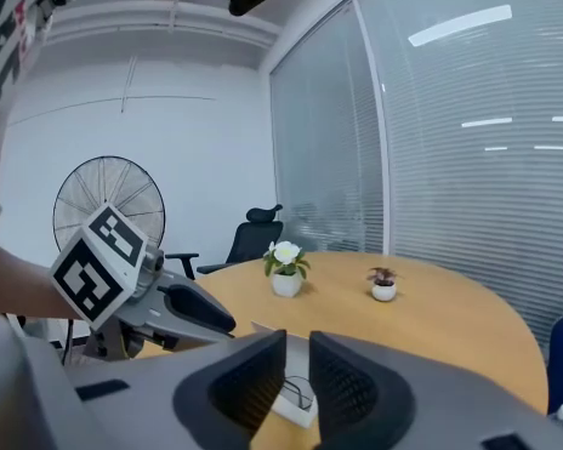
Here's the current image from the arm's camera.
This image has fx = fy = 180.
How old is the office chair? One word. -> Unknown
Checking: how far is pixel x=396, y=137 from the point at x=294, y=406 in m? Tell me briefly. -> 0.965 meters
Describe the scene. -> A round wooden table holds two small potted plants and a white open box, with a black office chair and a large round fan behind it. Gripper jaws are in the foreground, and another gripper device with black-and-white markers is on the left beside someone's arm. The room has a white wall and glass panels with blinds.
Range to the point at x=294, y=406 in m? Tell me briefly. -> It's 0.154 meters away.
From where this photo was taken, how far away is pixel x=289, y=225 in m? Tell me briefly. -> About 1.602 meters from the camera.
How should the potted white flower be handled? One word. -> Gently
